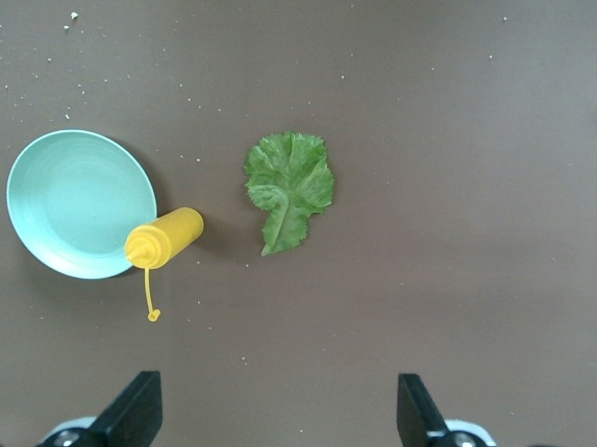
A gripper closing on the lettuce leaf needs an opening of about 4 inches.
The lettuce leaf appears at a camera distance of 21 inches.
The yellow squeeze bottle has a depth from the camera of 16 inches.
